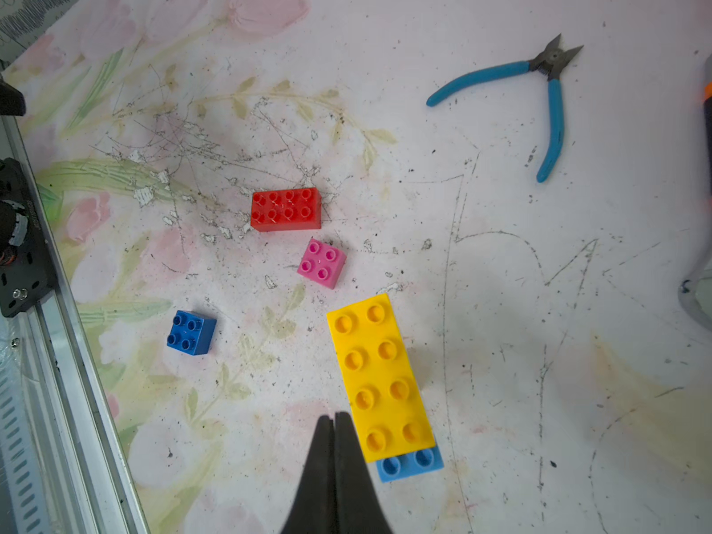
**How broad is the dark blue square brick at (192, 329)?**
3.7 cm

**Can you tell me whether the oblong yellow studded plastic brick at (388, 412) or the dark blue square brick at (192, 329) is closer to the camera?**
the oblong yellow studded plastic brick

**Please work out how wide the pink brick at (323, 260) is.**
3.5 cm

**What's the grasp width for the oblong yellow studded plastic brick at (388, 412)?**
3.1 cm

